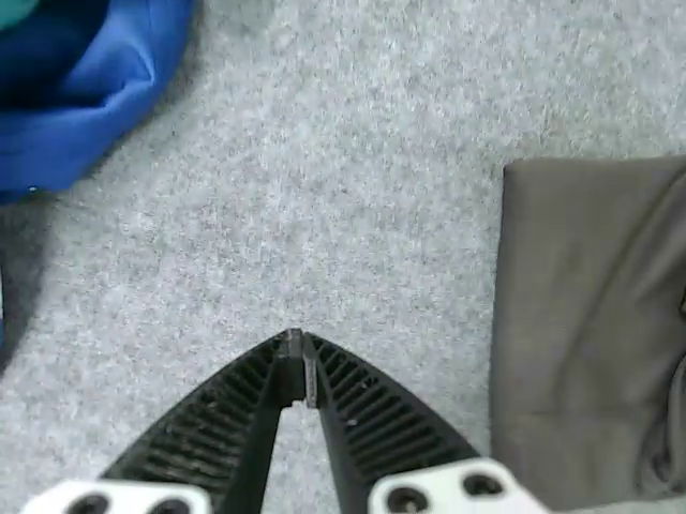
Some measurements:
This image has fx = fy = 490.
- distance from camera to the blue shirt located at 75,96: 18.2 cm
- dist the olive shirt located at 584,322 to the blue shirt located at 75,96: 23.6 cm
- deeper of pixel 196,451 and the olive shirt located at 584,322: the olive shirt located at 584,322
- distance from camera to pixel 200,19: 19.8 cm
- pixel 610,175 depth from viewpoint: 21.6 cm
- camera range to pixel 60,379: 22.2 cm
